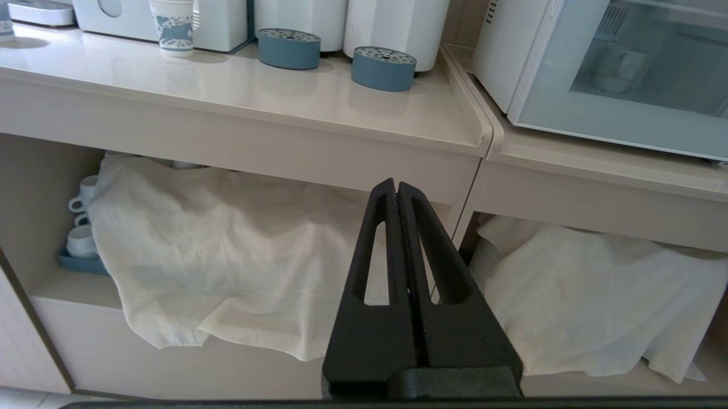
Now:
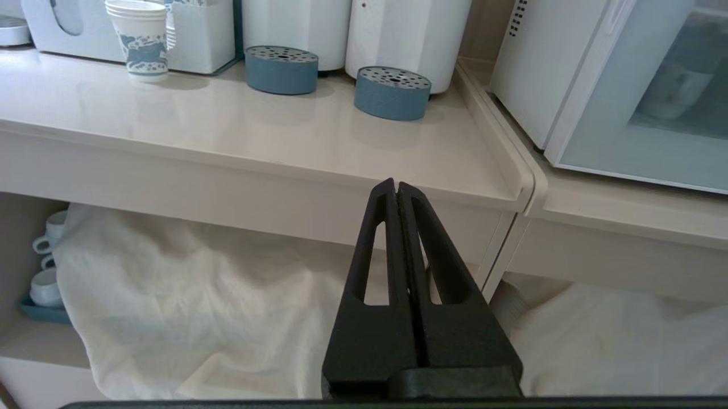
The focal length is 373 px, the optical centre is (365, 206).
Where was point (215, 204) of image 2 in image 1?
[238, 152]
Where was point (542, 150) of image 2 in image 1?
[506, 114]
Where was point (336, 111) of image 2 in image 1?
[336, 82]
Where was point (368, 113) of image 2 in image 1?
[363, 85]
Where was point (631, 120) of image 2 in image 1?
[573, 88]
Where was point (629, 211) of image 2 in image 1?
[571, 159]
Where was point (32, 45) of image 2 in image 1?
[76, 26]
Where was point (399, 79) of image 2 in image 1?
[389, 57]
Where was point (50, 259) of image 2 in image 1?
[83, 217]
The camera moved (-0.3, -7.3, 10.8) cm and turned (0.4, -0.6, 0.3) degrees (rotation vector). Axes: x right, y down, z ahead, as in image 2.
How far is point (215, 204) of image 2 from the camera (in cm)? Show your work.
Match in image 1: (238, 152)
Lens distortion: small
Without the rotation = (238, 152) rotated by (-0.4, 0.6, -0.3) degrees = (242, 155)
Shift in y = 155 − 204 = -49 px
Pixels from centre = 155 − 206 = -51 px
Depth = (focal length × move down − pixels from centre × move ahead) / shift = (373 × (-7.3) − (-51) × 10.8) / (-49) = (-2722.9 − (-550.8)) / (-49) = -2172.1 / (-49) = 44.3 cm
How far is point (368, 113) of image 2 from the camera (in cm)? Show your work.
Match in image 1: (363, 85)
Lens distortion: small
Without the rotation = (363, 85) rotated by (-0.4, 0.6, -0.3) degrees = (366, 88)
Shift in y = 88 − 113 = -25 px
Pixels from centre = 88 − 206 = -118 px
Depth = (focal length × move down − pixels from centre × move ahead) / shift = (373 × (-7.3) − (-118) × 10.8) / (-25) = (-2722.9 − (-1274.4)) / (-25) = -1448.5 / (-25) = 57.9 cm
